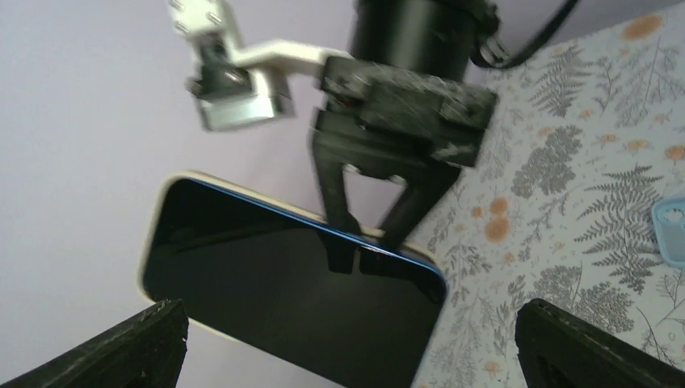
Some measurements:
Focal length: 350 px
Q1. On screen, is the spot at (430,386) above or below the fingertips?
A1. below

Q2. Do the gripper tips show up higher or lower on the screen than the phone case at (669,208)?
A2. lower

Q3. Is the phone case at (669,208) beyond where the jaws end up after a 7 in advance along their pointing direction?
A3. yes

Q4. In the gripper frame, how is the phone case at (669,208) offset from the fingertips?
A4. right by 13.5 in, down by 3.9 in, forward by 10.3 in

